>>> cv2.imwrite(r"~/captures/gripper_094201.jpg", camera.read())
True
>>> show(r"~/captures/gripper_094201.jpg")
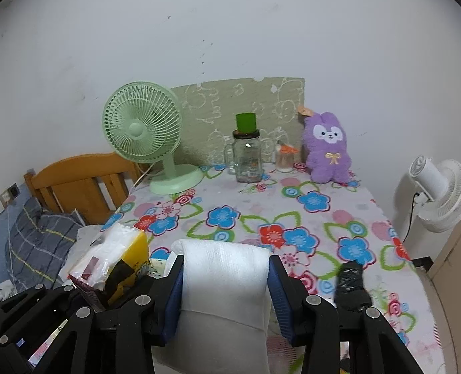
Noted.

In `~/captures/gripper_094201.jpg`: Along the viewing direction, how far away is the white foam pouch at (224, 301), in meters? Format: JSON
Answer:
{"value_m": 0.091}
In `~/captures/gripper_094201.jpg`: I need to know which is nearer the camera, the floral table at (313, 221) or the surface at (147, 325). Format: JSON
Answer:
{"value": "surface at (147, 325)"}
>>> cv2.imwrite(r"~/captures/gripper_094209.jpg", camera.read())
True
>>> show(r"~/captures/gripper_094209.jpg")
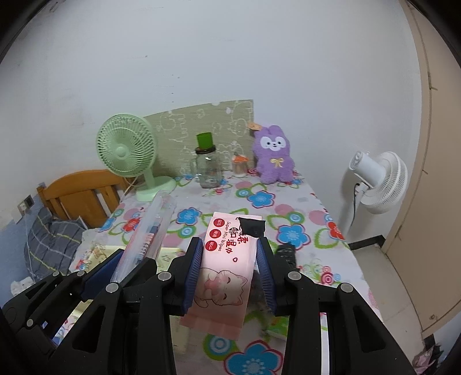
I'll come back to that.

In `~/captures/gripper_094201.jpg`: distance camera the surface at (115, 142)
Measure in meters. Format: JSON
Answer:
{"value_m": 0.464}
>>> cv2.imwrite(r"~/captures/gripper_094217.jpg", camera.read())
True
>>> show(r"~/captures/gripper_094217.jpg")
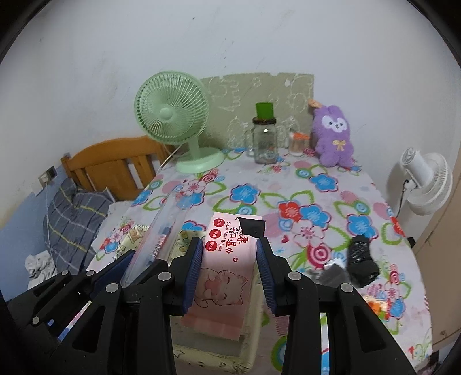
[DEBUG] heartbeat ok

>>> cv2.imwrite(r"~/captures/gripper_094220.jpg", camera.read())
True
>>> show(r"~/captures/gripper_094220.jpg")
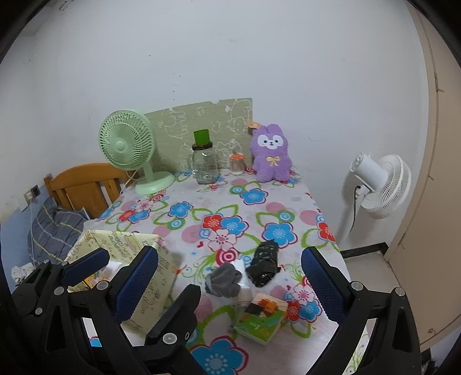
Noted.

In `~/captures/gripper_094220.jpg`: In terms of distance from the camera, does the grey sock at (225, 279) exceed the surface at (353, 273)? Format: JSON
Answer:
{"value": false}
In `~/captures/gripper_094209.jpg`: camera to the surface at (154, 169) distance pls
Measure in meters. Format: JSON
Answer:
{"value_m": 0.734}
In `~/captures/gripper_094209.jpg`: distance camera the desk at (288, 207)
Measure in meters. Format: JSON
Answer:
{"value_m": 0.473}
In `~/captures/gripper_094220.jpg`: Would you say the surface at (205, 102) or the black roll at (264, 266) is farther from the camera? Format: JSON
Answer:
{"value": "surface at (205, 102)"}
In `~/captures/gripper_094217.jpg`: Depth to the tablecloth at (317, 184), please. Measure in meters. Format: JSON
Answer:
{"value_m": 0.423}
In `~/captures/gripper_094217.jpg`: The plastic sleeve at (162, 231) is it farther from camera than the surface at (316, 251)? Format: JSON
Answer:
{"value": false}
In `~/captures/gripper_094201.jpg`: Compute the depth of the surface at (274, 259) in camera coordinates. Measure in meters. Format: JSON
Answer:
{"value_m": 0.110}
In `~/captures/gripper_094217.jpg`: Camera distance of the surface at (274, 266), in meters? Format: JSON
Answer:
{"value_m": 0.086}
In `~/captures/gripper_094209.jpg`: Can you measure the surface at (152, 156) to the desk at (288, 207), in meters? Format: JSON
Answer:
{"value_m": 0.435}
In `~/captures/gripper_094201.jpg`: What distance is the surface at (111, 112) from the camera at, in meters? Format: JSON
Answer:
{"value_m": 0.415}
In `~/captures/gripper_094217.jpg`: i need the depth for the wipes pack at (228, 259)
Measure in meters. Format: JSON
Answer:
{"value_m": 0.113}
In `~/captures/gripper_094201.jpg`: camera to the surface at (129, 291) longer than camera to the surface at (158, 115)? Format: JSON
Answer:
{"value": false}
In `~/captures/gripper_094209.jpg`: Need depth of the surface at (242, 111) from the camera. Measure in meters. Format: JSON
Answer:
{"value_m": 0.611}
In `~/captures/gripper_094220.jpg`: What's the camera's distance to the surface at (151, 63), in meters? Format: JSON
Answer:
{"value_m": 0.511}
